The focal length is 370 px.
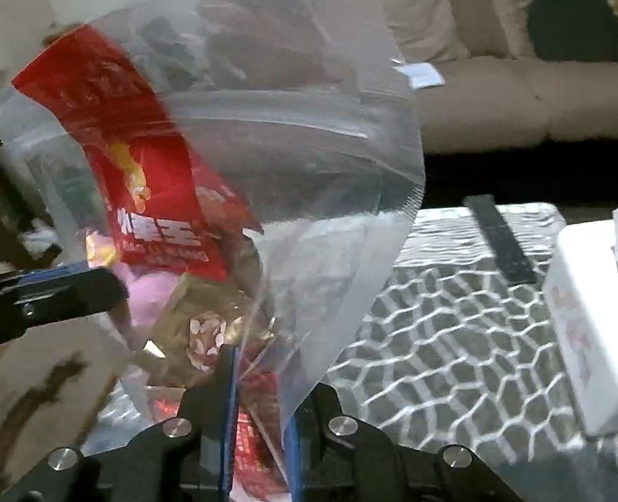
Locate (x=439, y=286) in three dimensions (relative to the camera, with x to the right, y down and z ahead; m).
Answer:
(0.151, 0.039, 0.408)

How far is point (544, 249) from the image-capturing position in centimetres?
39.9

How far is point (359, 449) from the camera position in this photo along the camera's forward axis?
0.071 m

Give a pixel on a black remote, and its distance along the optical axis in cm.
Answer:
(500, 241), 42.4 cm

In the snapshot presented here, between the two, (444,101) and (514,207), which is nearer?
(514,207)

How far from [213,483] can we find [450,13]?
1.430m

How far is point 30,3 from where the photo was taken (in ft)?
4.335

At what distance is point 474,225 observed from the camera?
47.1cm

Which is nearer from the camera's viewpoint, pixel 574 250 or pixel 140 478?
pixel 140 478

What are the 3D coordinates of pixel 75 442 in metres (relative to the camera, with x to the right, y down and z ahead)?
(-0.242, 0.205, 0.300)

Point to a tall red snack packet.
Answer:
[144, 187]

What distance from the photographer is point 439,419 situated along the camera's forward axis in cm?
28.9

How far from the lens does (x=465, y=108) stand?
0.823 metres

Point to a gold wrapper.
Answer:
[198, 320]

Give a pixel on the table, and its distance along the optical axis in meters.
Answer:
(451,356), 0.335 meters

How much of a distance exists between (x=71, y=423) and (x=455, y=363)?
408mm

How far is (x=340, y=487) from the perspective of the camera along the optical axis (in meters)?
0.065

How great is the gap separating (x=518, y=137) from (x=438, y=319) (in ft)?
2.194

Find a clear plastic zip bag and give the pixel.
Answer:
(307, 127)

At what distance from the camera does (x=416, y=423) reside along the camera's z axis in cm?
29.2

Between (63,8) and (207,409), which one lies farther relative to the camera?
(63,8)

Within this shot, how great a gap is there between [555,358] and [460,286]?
0.141 meters
